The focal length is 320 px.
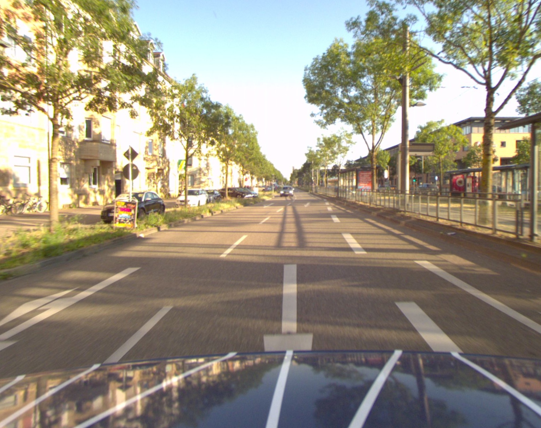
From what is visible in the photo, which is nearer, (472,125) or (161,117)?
(161,117)

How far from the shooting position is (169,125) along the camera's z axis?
22.6 metres

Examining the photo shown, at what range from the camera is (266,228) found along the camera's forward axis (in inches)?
500

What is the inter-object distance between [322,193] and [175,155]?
20606 mm

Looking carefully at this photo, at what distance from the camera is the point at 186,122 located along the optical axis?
65.2 feet

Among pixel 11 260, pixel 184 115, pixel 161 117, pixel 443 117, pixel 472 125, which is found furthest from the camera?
pixel 472 125

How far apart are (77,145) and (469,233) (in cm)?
2516

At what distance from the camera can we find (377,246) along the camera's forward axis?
27.3ft

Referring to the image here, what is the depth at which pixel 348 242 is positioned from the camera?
9109 mm

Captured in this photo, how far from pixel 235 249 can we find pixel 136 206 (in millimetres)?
4328

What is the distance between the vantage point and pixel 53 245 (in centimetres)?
730

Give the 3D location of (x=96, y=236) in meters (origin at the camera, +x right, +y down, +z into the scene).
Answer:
(-5.26, 0.65, 10.24)

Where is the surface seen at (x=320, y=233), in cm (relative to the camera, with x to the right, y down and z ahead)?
(177, 64, 1106)

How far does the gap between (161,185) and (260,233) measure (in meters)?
31.1

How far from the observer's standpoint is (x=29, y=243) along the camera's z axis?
9.19m

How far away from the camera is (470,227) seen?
9.05m

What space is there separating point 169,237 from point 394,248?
7.32 metres

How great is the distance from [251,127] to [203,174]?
96.8 feet

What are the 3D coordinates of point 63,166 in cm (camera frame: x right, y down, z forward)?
(-1408, -330, 2273)

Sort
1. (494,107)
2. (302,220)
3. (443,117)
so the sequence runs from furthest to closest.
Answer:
(443,117), (302,220), (494,107)

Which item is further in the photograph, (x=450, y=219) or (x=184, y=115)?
(x=184, y=115)

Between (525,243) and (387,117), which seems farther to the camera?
(387,117)

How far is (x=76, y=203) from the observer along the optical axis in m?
23.9
